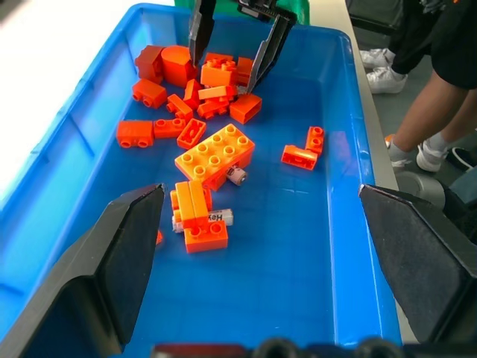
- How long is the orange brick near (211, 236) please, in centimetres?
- 2.9 centimetres or so.
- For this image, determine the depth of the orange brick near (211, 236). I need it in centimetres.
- Maybe 21.1 centimetres.
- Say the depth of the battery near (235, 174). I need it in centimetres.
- Around 24.6 centimetres.
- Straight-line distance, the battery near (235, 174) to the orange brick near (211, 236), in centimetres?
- My estimate is 6.0 centimetres.
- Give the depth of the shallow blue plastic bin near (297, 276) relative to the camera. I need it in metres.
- It's 0.216 metres away.
